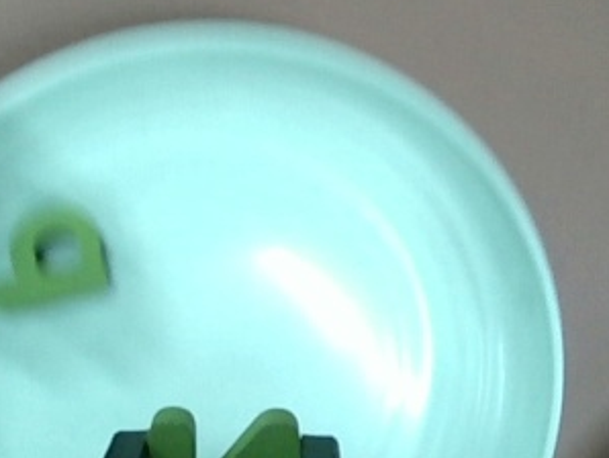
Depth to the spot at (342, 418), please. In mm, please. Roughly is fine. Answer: Approximately 245 millimetres.
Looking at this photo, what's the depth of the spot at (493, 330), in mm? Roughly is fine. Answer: Roughly 239 millimetres.
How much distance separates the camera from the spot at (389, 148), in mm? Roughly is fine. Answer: Its depth is about 216 millimetres.
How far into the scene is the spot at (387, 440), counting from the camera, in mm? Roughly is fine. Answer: Estimated at 249 millimetres.
